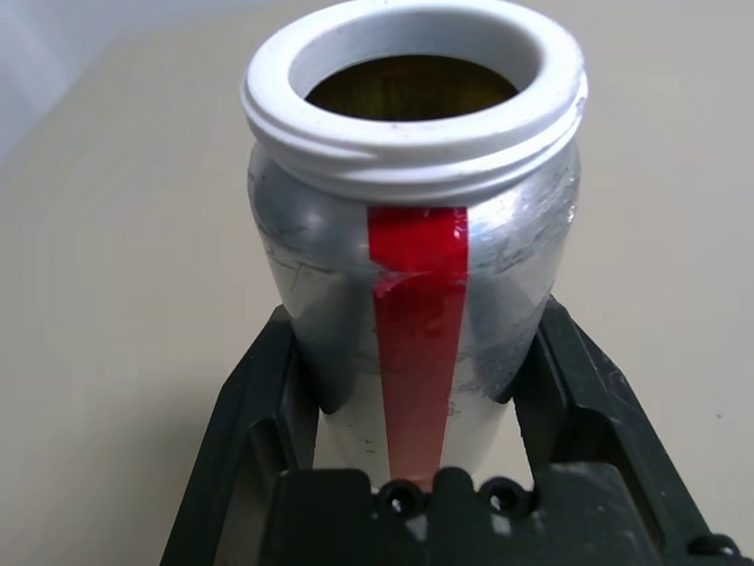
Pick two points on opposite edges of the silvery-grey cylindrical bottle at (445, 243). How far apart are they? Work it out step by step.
True span: about 4.5 cm
Opposite edges: (264, 243), (562, 243)
Span in the image = 562 - 264 = 298 px
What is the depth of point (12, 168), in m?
0.463
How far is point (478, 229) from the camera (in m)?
0.060
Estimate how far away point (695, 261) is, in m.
0.243
